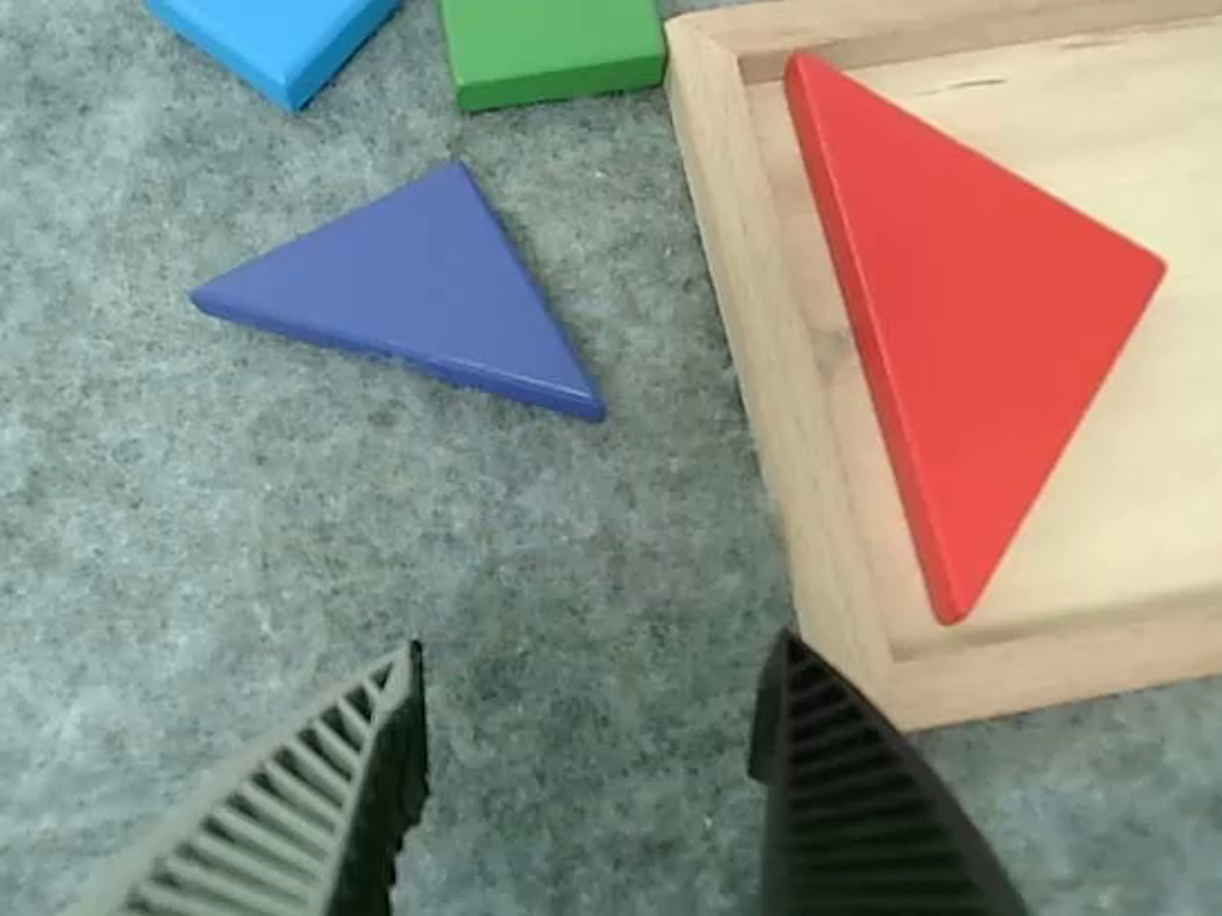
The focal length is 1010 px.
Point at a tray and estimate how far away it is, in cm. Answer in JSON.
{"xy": [1115, 101], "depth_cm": 14.0}
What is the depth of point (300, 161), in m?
0.14
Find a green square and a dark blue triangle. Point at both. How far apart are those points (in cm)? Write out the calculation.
Green square: pixel (517, 50), depth ≈ 13.8 cm
Dark blue triangle: pixel (416, 278), depth ≈ 12.9 cm
Difference across the image ≈ 3.5 cm
Depth difference = 13.8 - 12.9 = 0.9 cm
Total distance = √(difference across the image² + depth difference²) = √(3.5² + 0.9²) = 3.6 cm
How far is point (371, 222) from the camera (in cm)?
13.0
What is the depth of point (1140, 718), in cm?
11.8
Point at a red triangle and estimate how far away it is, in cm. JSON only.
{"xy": [997, 302], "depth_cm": 13.0}
